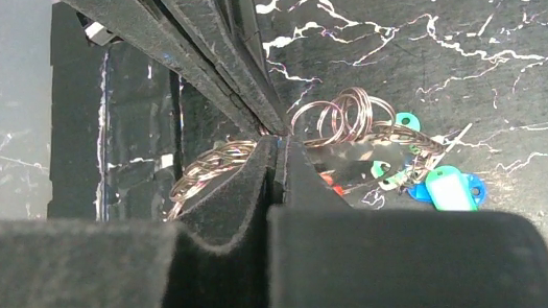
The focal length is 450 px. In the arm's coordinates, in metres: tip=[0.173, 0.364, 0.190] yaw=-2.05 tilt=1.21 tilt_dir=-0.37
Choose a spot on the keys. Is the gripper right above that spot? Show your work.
Keys: pixel (450, 188)
Going straight down, the gripper lands at: (362, 193)
Error right in the image ≈ 0.056 m
Error up in the image ≈ -0.004 m
Image right, in the arm's axes = (cos(yaw), sin(yaw)) = (cos(-2.05), sin(-2.05)) = (-0.461, -0.887)
Image up, in the arm's axes = (-sin(yaw), cos(yaw)) = (0.887, -0.461)
Move = error right × image right + error up × image up = 0.056 × (-0.461, -0.887) + (-0.004) × (0.887, -0.461) = (-0.029, -0.048) m
Goal = tip + move = (0.173, 0.364) + (-0.029, -0.048) = (0.144, 0.316) m
Length of the move = √((-0.029)² + (-0.048)²) = 0.056 m
Lined up (within 0.02 m)? 0.056 ≥ 0.02, so no
